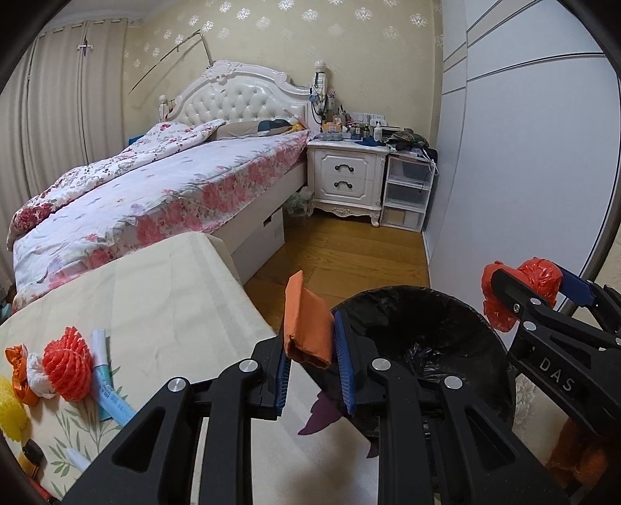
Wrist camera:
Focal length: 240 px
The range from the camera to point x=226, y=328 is 0.187 m.
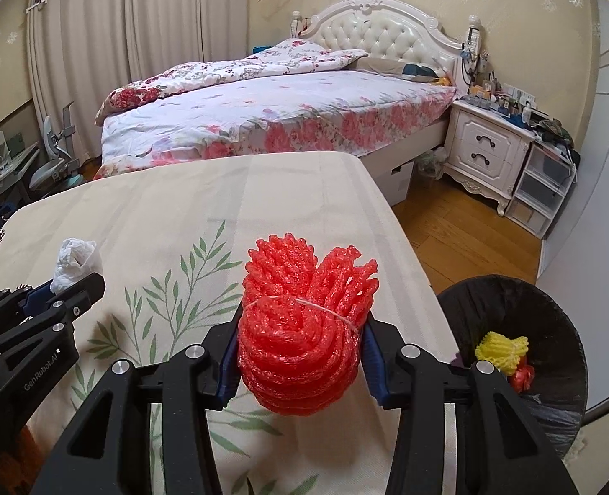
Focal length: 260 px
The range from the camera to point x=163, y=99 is 0.871 m.
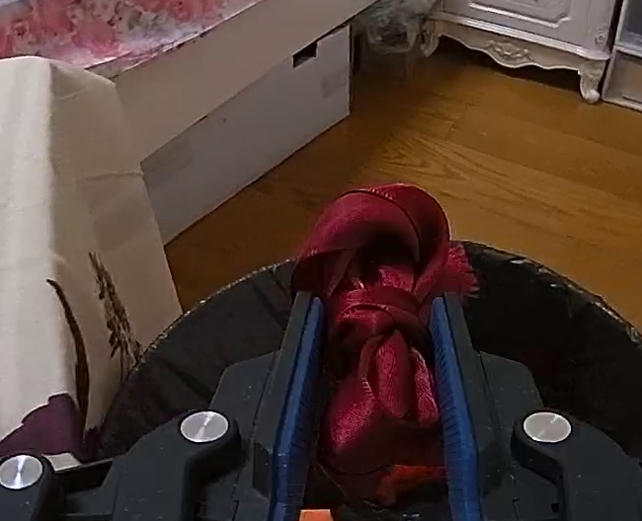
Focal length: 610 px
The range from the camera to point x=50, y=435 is 0.182 m.
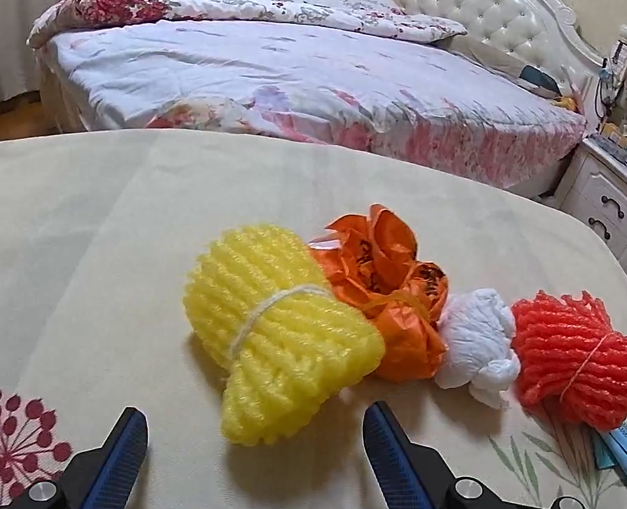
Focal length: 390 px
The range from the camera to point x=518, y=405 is 0.150 m.
